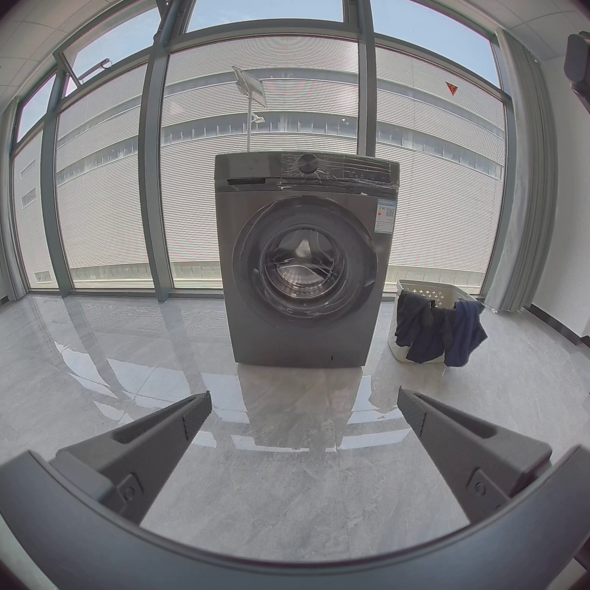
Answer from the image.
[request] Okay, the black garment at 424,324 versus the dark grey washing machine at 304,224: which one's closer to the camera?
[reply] the dark grey washing machine
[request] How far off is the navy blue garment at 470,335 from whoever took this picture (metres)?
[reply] 0.706 metres
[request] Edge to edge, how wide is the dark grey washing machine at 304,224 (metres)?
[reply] 0.585 metres
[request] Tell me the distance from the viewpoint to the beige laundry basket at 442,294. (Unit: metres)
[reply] 0.967 metres
